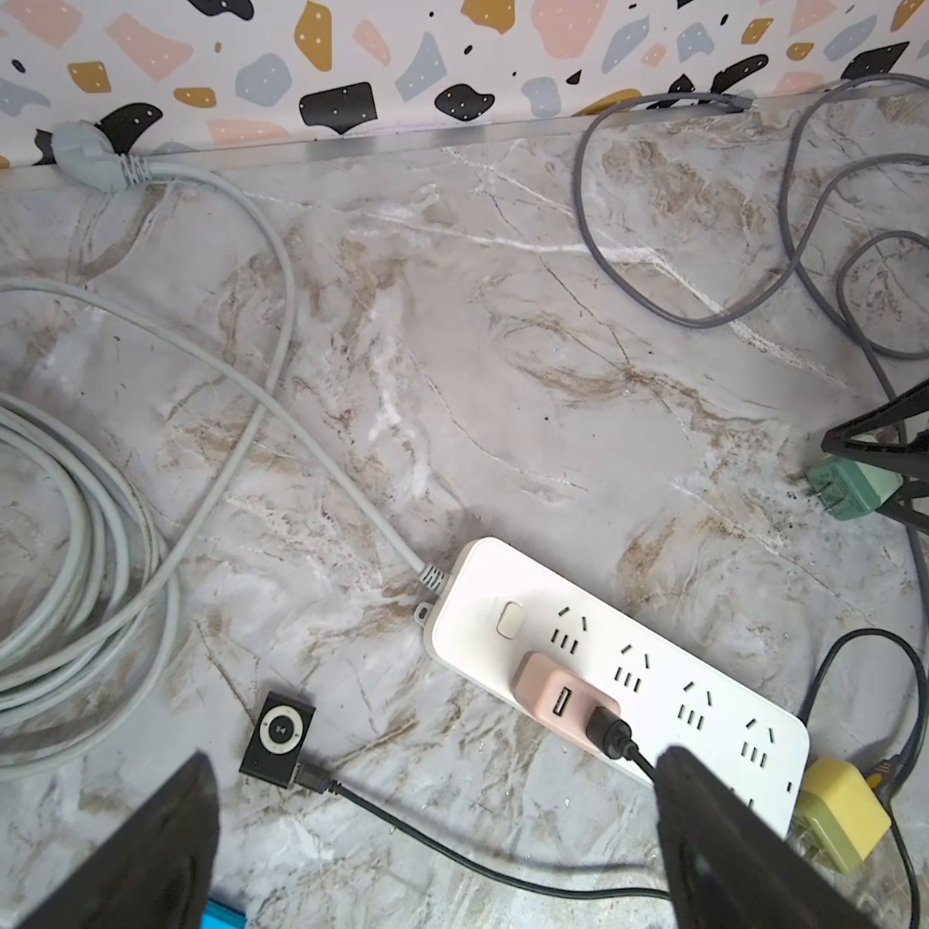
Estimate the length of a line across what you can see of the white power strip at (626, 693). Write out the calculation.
Physical size: about 23.1 cm
Opposite edges: (447, 587), (796, 795)
Size in pixels = sqrt((796 - 447)^2 + (795 - 587)^2) = 406 px
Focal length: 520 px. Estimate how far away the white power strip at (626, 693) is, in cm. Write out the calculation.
Depth = focal length * physical size / size in pixels = 520 * 23.1 / 406 = 29.6 cm
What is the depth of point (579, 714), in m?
0.246
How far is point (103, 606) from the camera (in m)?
0.296
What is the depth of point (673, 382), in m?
0.385
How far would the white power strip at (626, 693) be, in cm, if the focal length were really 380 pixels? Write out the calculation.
Depth = focal length * physical size / size in pixels = 380 * 23.1 / 406 = 21.6 cm
